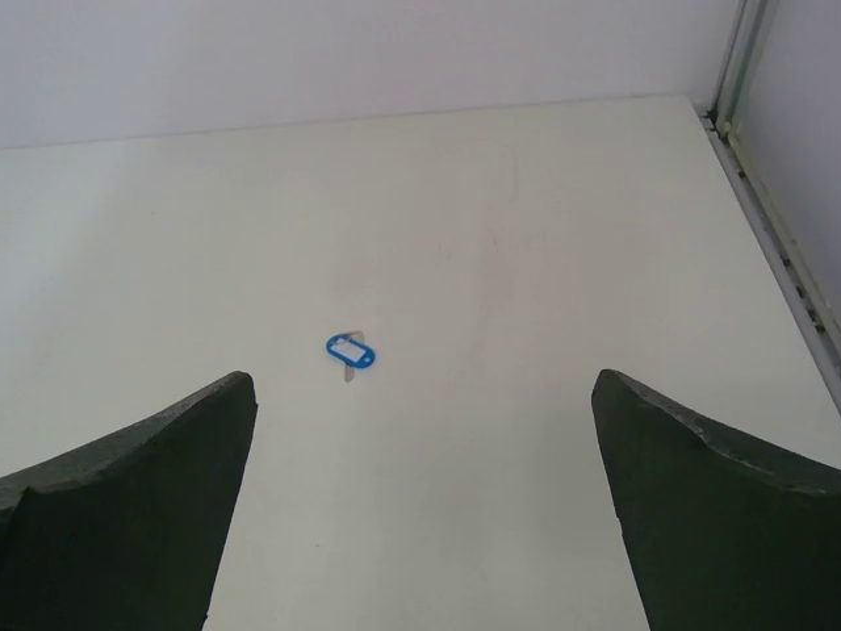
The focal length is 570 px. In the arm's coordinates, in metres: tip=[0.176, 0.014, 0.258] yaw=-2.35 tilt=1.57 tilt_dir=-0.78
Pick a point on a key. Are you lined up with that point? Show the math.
Key: pixel (352, 351)
Going straight down, the gripper lands at: (478, 607)
Error right in the image ≈ -0.097 m
Error up in the image ≈ 0.206 m
Image right, in the arm's axes = (cos(yaw), sin(yaw)) = (cos(-2.35), sin(-2.35)) = (-0.703, -0.711)
Image up, in the arm's axes = (-sin(yaw), cos(yaw)) = (0.711, -0.703)
Move = error right × image right + error up × image up = -0.097 × (-0.703, -0.711) + 0.206 × (0.711, -0.703) = (0.215, -0.076) m
New position = tip + move = (0.176, 0.014) + (0.215, -0.076) = (0.391, -0.062) m
Distance to move = √(0.215² + (-0.076)²) = 0.228 m
Lined up (within 0.02 m)? 0.228 ≥ 0.02, so no
